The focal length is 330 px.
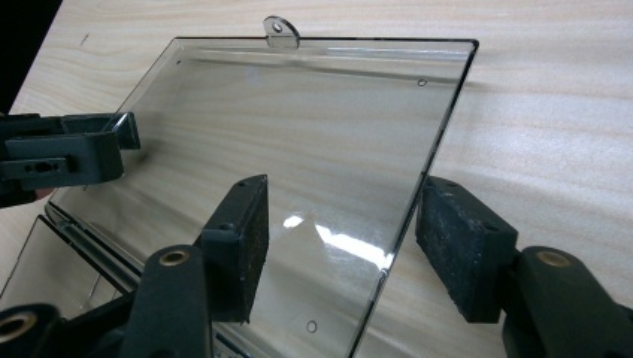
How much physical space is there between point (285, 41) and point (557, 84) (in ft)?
0.424

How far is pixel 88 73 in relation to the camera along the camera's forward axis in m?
0.298

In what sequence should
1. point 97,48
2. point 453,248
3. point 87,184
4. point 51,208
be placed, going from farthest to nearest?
point 97,48, point 51,208, point 87,184, point 453,248

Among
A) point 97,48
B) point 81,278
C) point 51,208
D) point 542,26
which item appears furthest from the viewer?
point 97,48

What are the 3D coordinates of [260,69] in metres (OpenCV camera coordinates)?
(-0.032, -0.063, 0.185)

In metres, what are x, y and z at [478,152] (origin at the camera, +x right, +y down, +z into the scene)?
(0.059, -0.009, 0.117)

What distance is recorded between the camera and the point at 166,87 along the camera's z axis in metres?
0.228

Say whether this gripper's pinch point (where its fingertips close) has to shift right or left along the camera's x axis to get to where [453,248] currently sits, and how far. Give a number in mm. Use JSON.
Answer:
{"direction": "right", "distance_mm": 23}

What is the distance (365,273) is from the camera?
125 mm

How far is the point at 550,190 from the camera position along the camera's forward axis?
0.103 m

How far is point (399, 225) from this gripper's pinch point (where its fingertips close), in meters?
0.028

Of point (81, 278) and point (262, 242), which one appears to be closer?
point (262, 242)

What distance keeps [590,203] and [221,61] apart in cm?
19.6

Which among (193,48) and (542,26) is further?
(193,48)

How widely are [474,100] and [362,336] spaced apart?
3.86 inches

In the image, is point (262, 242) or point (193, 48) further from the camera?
point (193, 48)

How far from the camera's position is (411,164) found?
12.8 cm

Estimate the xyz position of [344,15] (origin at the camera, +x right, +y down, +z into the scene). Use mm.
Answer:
(14, -84, 166)

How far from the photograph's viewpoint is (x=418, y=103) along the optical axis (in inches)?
5.24

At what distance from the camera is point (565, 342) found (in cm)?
4.5

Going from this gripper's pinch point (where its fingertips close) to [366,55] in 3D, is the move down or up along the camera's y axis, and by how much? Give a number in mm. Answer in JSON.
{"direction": "up", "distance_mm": 64}

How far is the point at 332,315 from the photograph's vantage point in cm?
12.7

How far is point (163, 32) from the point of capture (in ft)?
0.824

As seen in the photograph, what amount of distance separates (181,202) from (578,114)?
0.187m

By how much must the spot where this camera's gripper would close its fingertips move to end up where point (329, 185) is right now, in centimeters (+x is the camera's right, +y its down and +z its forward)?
(-0.3, -0.3, 3.1)

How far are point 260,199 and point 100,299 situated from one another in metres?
0.173
